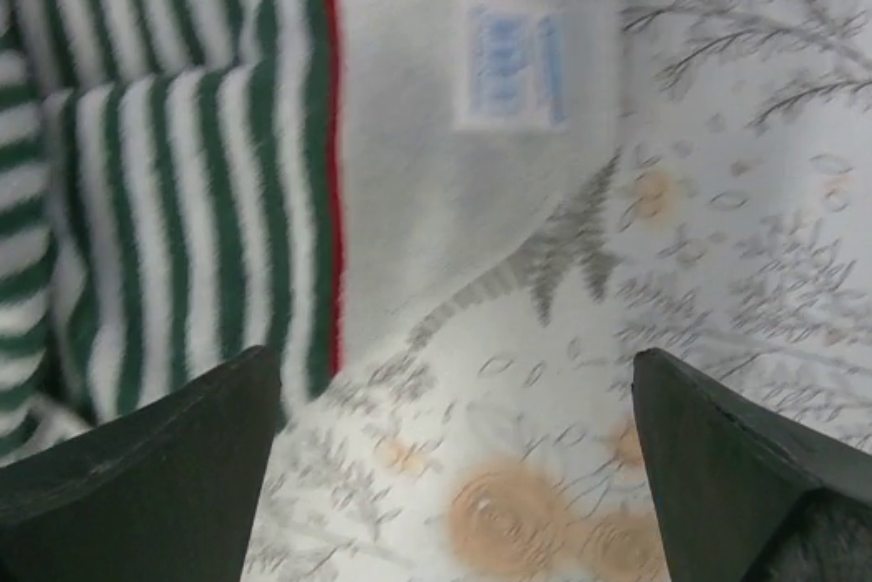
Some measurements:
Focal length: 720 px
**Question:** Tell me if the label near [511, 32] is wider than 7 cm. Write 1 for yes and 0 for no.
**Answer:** 0

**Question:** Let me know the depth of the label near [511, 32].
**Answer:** 21.9 cm

